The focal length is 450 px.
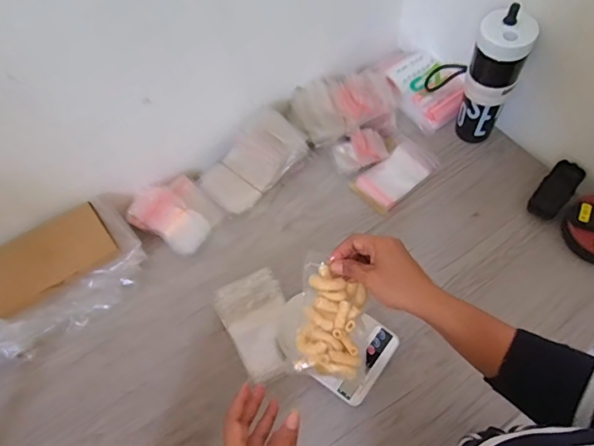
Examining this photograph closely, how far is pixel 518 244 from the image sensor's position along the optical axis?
0.73 meters

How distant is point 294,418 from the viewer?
41.5 cm

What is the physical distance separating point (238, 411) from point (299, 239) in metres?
0.43

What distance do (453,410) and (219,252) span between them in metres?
0.47

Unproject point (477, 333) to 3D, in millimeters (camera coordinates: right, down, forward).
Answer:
(185, 113, 440)

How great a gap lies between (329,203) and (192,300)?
0.30 m

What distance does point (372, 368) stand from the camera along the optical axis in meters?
0.67

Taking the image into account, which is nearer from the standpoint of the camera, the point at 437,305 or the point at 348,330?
the point at 437,305

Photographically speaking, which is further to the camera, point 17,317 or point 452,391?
point 17,317

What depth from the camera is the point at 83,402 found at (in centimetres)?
71.6

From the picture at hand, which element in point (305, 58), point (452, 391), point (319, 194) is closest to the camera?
point (452, 391)

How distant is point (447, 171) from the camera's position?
838mm

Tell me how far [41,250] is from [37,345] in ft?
0.52

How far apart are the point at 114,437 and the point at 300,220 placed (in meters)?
0.47

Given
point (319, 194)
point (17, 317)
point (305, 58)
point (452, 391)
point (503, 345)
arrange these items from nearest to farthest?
point (503, 345) → point (452, 391) → point (17, 317) → point (319, 194) → point (305, 58)

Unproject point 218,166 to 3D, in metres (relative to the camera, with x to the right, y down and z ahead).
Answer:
(-0.148, -0.104, 0.872)

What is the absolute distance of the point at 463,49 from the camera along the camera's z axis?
874 millimetres

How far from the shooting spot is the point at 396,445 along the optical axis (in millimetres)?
613

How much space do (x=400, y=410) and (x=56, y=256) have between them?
0.59 m

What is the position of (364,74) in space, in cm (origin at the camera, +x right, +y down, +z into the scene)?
(13.6, -29.1, 90.8)

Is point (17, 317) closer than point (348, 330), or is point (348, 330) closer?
point (348, 330)

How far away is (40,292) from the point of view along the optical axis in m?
0.71

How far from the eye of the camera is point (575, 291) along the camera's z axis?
0.69m
